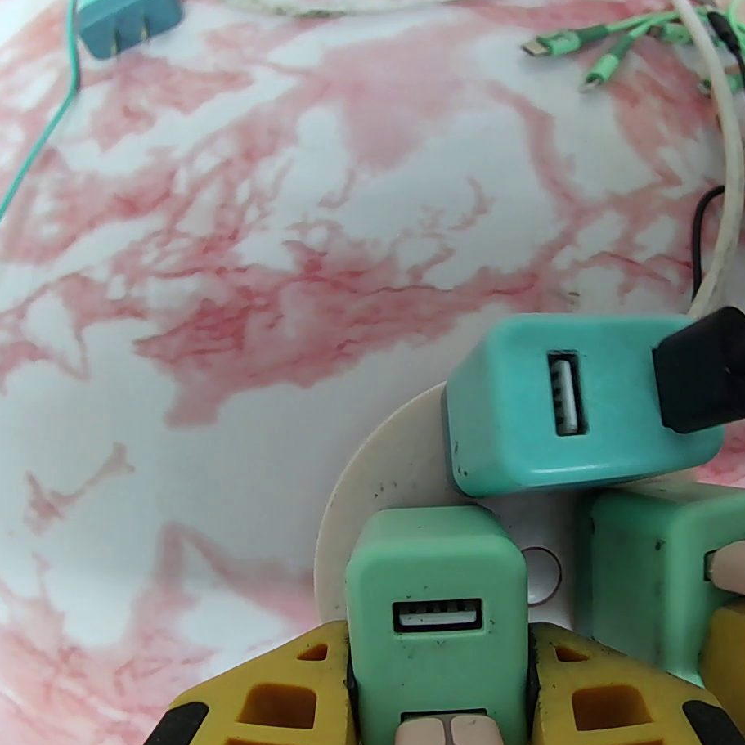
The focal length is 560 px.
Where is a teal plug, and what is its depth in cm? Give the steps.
Pixel: (552, 401)
Edge pixels: (572, 314), (590, 485)
Apparent size = √((590 − 572)² + (485 − 314)²) = 172 px
True size ≈ 2.5 cm
Depth = focal length × true size ÷ apparent size = 560 × 2.5 ÷ 172 = 8.1 cm
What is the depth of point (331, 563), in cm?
11.4
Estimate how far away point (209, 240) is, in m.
0.156
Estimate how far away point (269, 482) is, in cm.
14.9
